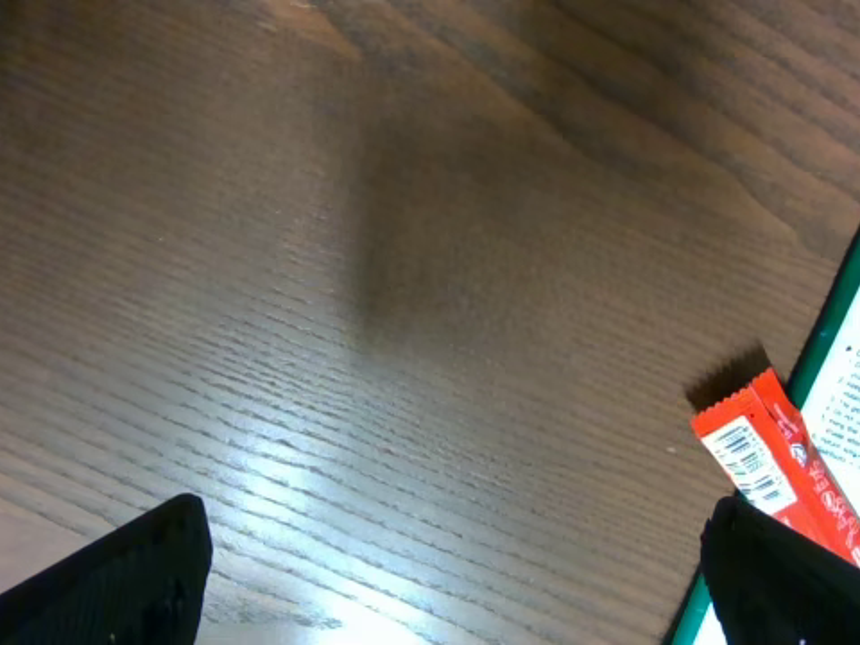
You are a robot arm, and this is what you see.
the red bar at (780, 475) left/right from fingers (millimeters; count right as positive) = 107
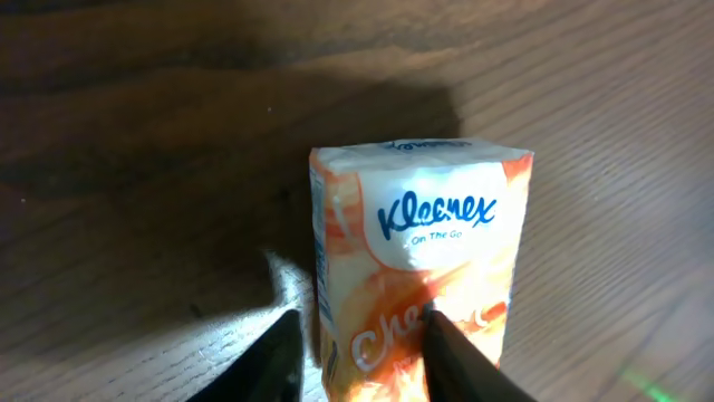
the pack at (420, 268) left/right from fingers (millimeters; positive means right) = 14
